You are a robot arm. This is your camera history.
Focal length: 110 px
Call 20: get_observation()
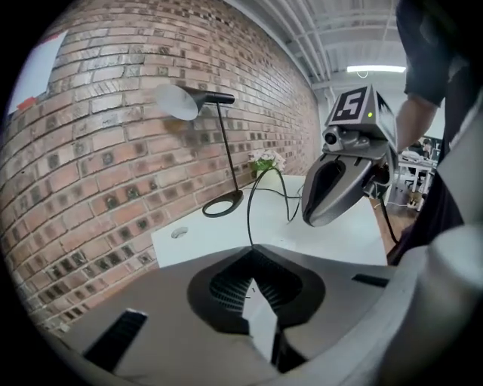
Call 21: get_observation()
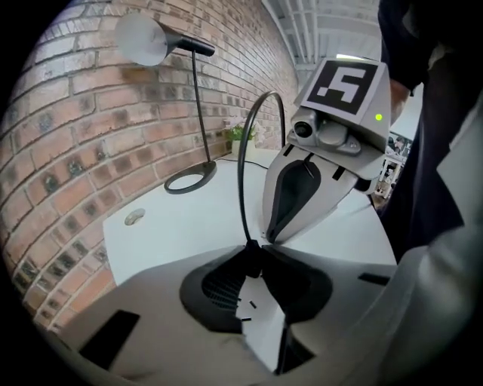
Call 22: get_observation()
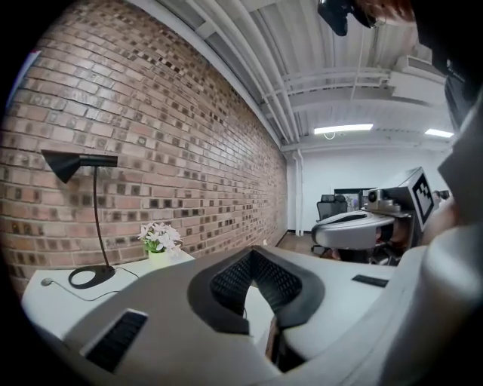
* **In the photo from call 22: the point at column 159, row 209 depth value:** 49.6 cm
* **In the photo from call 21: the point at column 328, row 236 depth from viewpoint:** 15.9 cm
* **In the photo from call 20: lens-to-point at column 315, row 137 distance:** 225.4 cm
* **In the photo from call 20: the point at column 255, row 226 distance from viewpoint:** 31.0 cm
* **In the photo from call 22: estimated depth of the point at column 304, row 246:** 220.1 cm
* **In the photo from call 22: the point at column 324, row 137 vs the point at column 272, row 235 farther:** the point at column 324, row 137
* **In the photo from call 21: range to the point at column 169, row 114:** 28.0 cm
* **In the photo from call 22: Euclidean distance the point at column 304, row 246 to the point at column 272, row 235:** 85.2 cm
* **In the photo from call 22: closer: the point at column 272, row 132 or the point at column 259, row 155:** the point at column 259, row 155
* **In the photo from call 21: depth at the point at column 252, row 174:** 36.6 cm
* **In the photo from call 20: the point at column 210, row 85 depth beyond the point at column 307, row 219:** 27.7 cm
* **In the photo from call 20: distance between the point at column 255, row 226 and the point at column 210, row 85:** 62.7 cm
